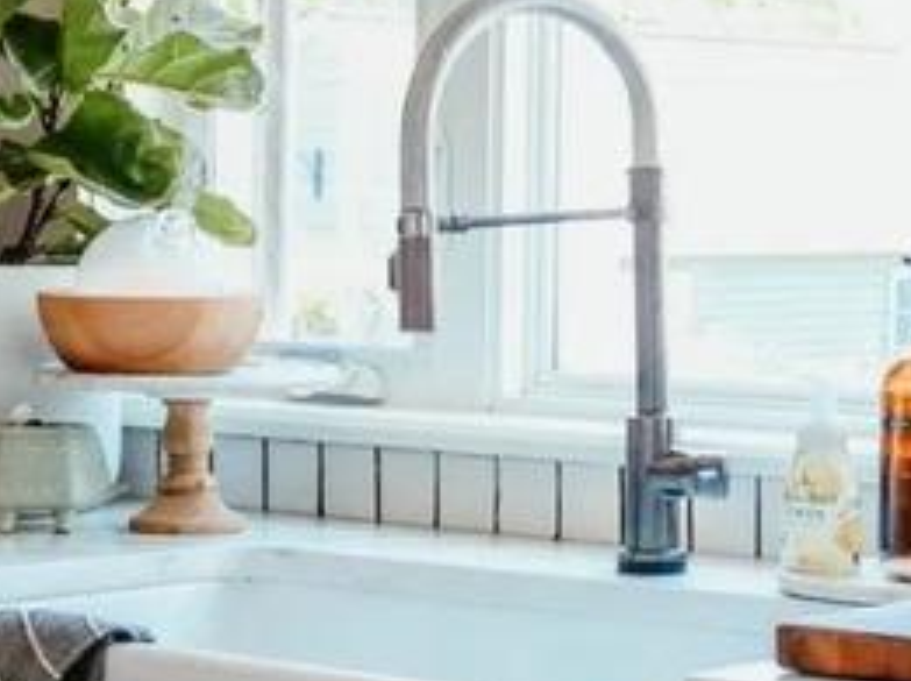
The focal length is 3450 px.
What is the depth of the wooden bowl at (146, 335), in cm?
342.8
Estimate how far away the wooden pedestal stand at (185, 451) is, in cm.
341.2
